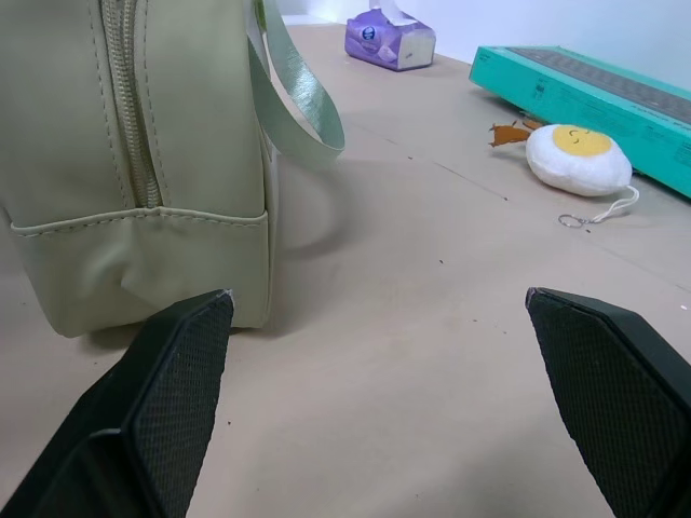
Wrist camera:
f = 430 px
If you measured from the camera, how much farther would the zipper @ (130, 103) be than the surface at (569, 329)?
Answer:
2.1 inches
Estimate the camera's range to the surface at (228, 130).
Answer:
5.6 inches
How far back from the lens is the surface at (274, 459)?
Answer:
6.4 inches
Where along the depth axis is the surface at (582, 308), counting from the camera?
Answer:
3.1 inches
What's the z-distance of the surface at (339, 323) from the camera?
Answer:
8.8 inches
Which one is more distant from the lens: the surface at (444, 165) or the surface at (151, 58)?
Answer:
the surface at (444, 165)
